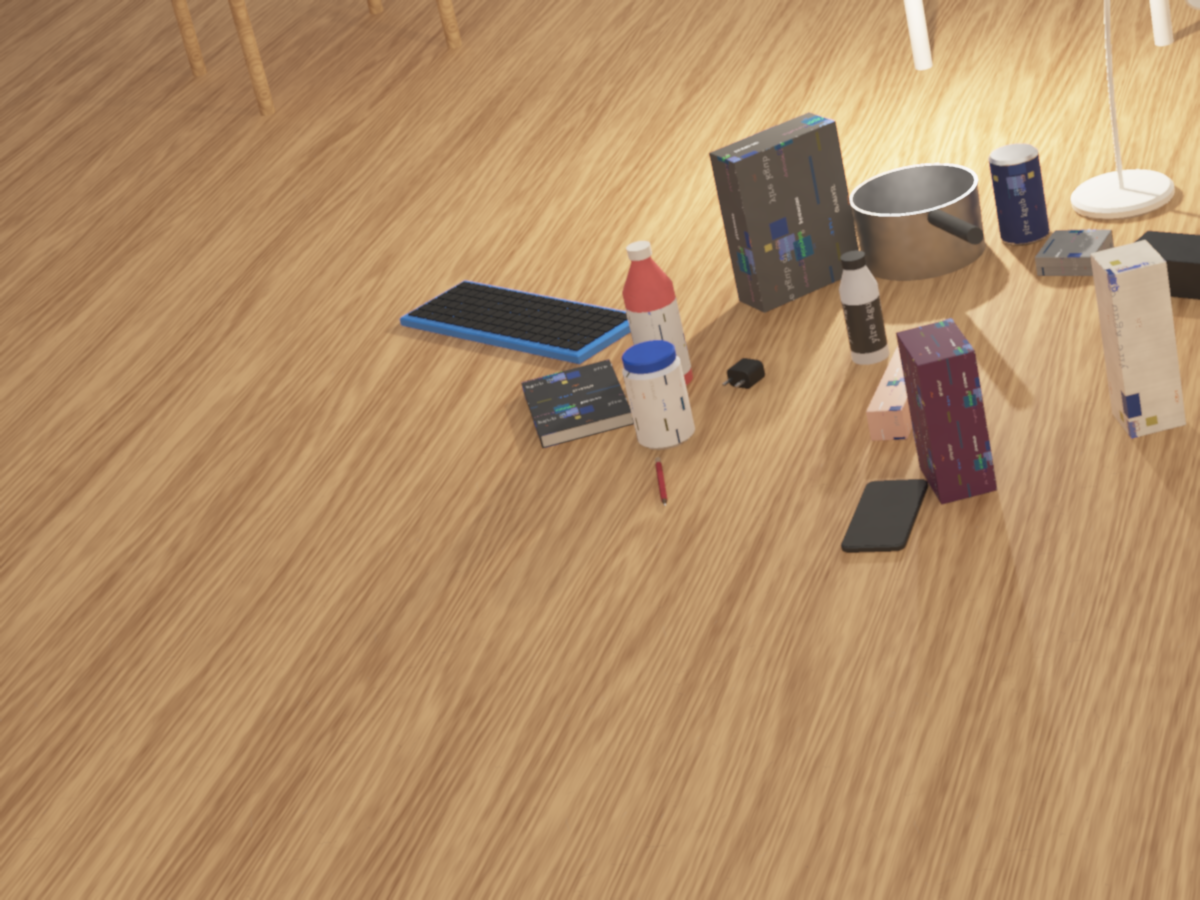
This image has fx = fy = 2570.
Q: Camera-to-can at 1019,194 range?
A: 3.36 meters.
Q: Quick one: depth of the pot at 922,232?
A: 3.33 meters.
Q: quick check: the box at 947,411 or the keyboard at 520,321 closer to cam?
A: The box.
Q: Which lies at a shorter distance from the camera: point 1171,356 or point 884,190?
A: Point 1171,356.
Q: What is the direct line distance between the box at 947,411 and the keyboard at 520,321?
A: 0.87 meters.
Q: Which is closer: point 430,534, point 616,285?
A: Point 430,534.
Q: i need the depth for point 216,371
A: 3.60 meters.
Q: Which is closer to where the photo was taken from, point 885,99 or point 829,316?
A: Point 829,316.
